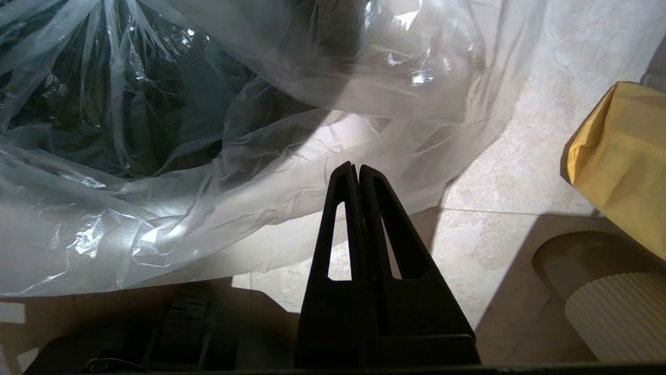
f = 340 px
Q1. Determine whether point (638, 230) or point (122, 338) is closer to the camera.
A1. Point (638, 230).

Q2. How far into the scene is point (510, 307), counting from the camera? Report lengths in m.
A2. Close to 0.701 m.

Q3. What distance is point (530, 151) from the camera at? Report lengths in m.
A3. Approximately 0.508 m.

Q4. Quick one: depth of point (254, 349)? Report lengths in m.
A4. 0.593 m.

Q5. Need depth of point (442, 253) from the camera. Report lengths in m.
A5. It's about 0.602 m away.

